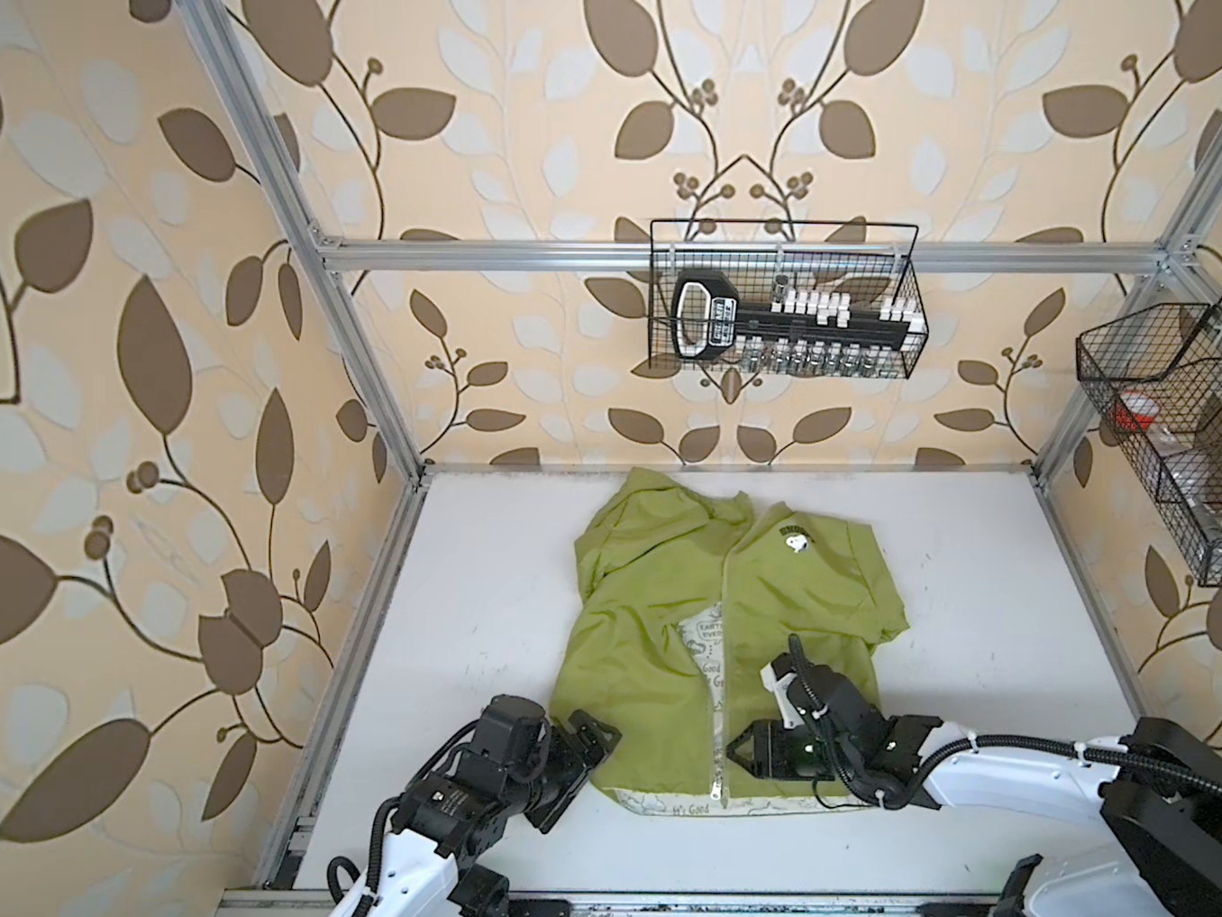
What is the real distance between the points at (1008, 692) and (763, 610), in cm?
36.8
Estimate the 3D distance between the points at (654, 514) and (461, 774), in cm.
54.9
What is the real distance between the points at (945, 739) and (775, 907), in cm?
33.3
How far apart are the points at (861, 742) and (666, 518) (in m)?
0.519
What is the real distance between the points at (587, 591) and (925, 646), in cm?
51.8
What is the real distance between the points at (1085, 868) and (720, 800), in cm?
41.5
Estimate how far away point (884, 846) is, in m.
0.829
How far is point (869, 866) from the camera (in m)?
0.803
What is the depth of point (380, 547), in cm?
117.8
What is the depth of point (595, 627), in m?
0.977
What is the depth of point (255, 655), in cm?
84.7
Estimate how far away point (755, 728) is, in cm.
78.8
